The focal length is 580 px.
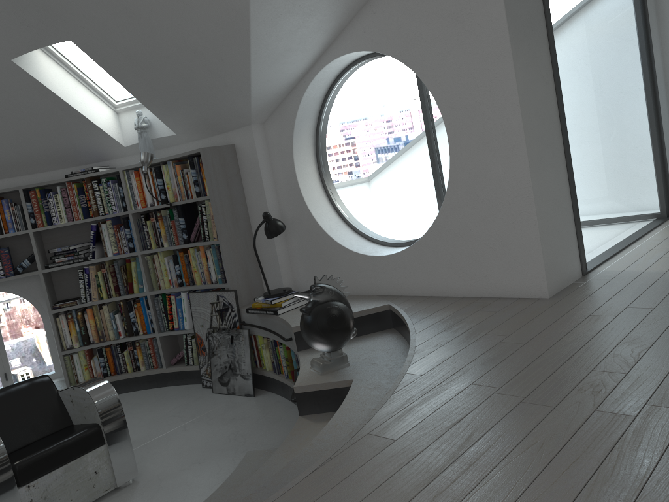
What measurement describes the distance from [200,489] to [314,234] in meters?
2.09

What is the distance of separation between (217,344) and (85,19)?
267 cm

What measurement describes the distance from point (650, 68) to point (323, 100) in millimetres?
2985

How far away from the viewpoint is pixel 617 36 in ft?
79.9

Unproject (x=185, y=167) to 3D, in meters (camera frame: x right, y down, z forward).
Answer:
(-1.29, -0.57, 5.03)

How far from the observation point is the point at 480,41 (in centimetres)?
340

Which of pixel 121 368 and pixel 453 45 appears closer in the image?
pixel 453 45

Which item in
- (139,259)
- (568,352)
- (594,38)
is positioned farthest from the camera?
(594,38)

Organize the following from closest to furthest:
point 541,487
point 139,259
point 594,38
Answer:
point 541,487
point 139,259
point 594,38

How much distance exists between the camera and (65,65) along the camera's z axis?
15.7 feet

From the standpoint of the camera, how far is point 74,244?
5468mm

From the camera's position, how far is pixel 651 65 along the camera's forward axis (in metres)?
5.17

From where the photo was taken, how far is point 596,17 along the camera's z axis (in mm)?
24512

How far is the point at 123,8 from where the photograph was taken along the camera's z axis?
362 centimetres

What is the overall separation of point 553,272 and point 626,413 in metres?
1.65

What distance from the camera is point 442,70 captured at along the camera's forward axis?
11.8 feet

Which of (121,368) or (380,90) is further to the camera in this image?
(380,90)

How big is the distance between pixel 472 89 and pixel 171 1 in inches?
73.7

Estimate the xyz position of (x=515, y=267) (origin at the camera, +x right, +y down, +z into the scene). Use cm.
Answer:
(110, 20, 354)

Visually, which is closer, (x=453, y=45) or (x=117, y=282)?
(x=453, y=45)

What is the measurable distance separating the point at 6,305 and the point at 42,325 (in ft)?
6.36

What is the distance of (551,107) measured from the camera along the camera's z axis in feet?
11.8

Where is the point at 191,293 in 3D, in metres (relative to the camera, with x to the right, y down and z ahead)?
(-1.26, 0.52, 5.09)
